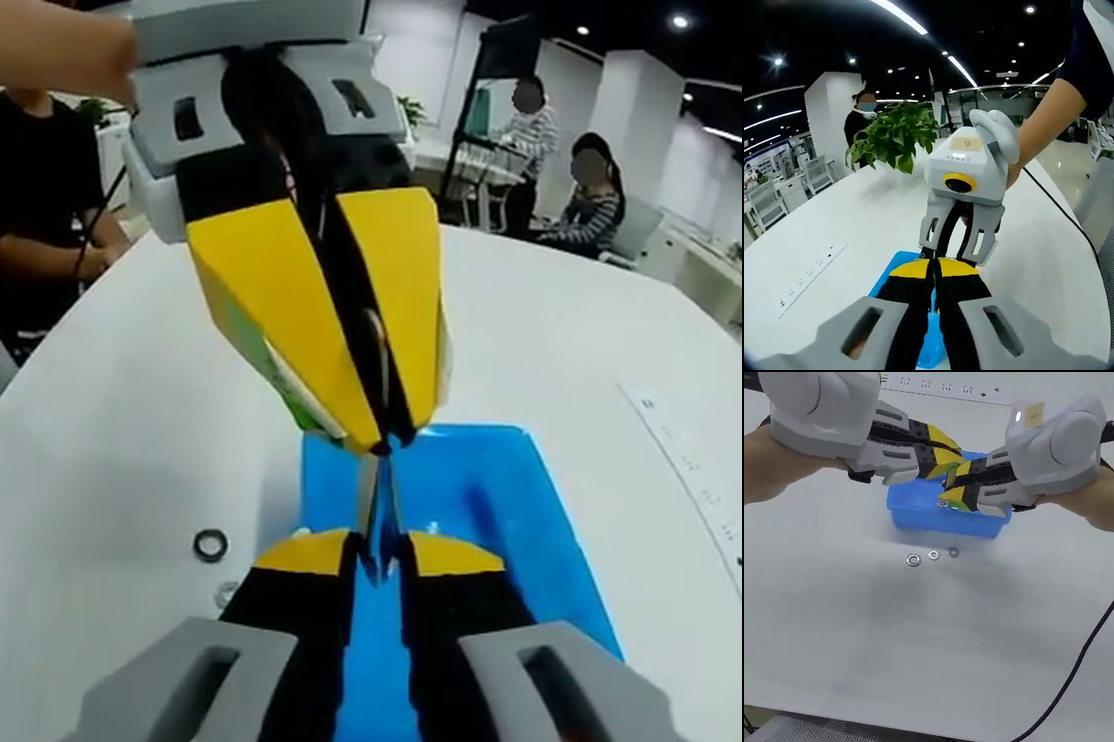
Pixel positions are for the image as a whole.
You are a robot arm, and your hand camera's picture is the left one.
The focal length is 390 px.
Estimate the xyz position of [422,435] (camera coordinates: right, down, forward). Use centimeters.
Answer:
(2.6, 3.3, 19.6)

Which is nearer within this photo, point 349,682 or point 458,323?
point 349,682

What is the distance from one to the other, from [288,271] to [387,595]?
0.168m

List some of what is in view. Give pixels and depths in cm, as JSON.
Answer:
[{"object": "container", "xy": [481, 500], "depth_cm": 22.0}]

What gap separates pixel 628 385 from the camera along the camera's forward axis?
1.190ft

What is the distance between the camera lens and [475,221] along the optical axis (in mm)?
2168

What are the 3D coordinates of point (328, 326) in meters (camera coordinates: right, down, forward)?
(-0.007, -0.007, 0.062)

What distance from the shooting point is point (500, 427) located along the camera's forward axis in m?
0.204

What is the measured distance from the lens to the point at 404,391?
0.064 meters

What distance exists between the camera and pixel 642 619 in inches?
6.24

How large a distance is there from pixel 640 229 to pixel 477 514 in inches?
85.88

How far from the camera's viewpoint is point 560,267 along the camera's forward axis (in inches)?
25.01

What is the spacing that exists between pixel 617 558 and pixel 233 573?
0.232 metres

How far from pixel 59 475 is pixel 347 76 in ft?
0.837

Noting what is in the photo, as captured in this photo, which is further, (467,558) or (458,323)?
(458,323)

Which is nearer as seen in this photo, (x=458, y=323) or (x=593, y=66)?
(x=458, y=323)

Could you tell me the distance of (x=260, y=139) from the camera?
0.077 meters

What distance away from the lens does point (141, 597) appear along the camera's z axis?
141mm
